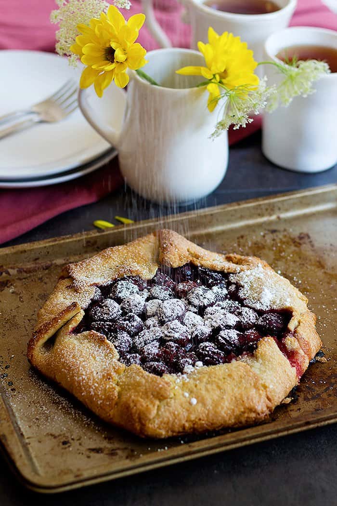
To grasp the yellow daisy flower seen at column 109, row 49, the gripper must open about 7 centimetres.
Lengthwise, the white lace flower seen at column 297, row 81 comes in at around 8 centimetres.
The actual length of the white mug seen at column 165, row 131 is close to 16 centimetres.
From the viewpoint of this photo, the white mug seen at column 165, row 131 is 95 centimetres away.
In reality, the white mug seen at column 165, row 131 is 11 centimetres wide.
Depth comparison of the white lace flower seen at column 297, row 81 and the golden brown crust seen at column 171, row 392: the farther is the white lace flower.
